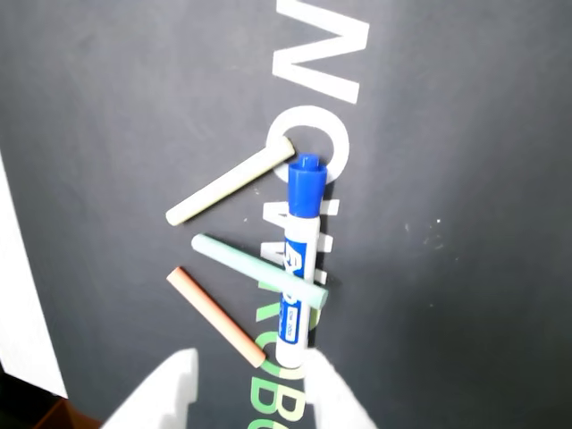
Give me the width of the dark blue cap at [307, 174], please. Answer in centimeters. 1.6 cm
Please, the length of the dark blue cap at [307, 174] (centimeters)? 2.9 cm
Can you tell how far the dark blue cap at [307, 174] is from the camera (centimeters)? 13.4 cm
